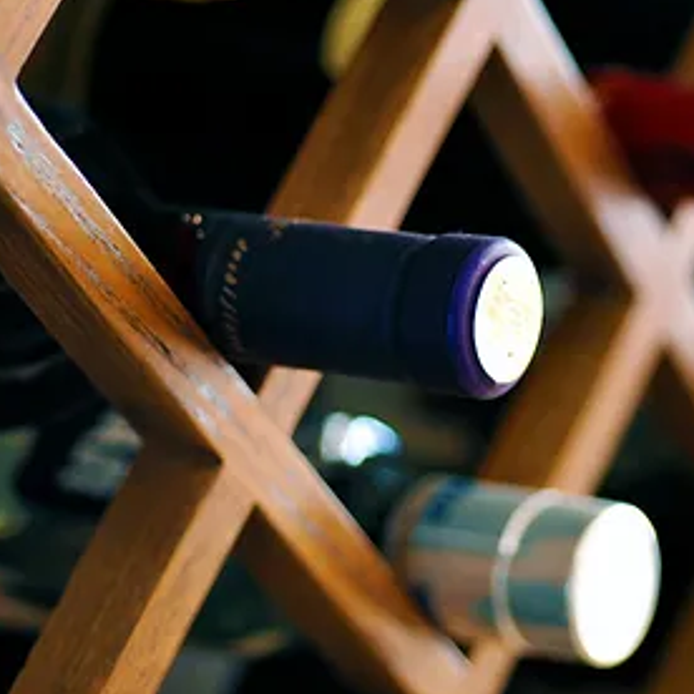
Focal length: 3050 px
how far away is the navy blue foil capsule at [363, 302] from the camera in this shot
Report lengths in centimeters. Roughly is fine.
approx. 50 cm

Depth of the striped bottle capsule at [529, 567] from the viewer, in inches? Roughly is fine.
approx. 22 in

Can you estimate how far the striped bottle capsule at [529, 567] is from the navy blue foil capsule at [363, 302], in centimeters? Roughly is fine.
approx. 9 cm

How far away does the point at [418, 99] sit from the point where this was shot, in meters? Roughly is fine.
approx. 0.56 m

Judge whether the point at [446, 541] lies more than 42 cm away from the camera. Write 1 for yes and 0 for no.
1

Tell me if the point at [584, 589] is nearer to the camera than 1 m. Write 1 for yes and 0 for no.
1

